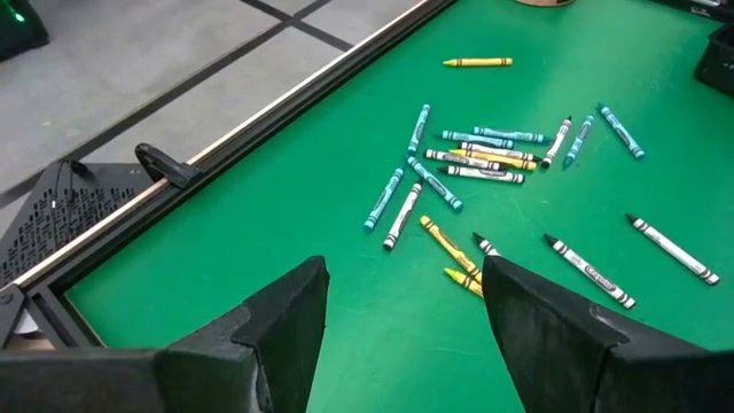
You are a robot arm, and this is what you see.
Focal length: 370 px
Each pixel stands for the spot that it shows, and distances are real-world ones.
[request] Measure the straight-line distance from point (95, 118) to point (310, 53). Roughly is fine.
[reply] That's roughly 850 mm.
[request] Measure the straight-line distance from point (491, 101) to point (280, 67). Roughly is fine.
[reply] That's roughly 1271 mm.
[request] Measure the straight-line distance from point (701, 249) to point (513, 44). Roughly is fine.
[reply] That's roughly 336 mm.
